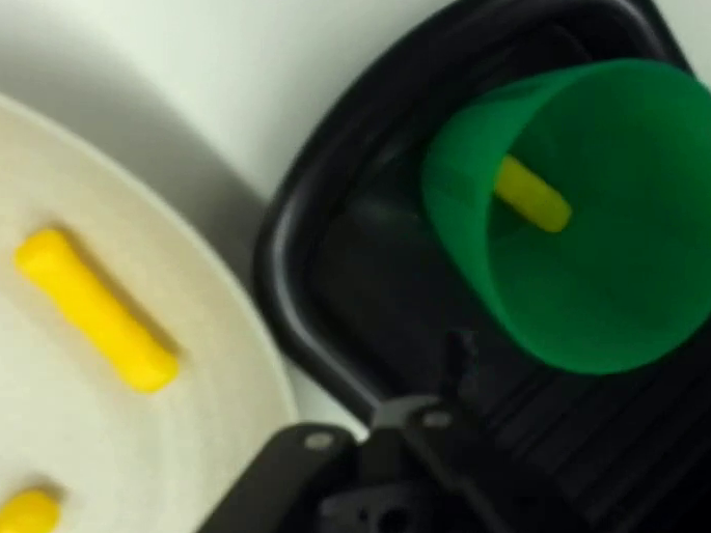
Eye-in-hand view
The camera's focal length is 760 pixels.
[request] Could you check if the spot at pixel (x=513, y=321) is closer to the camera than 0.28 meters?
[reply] yes
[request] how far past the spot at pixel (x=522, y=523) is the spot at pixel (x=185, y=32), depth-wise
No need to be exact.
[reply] 0.13 meters
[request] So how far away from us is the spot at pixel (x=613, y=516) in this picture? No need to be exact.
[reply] 0.30 meters
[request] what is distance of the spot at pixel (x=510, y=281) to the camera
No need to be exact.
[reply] 0.23 meters
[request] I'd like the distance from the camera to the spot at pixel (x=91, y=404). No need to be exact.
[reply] 0.23 meters
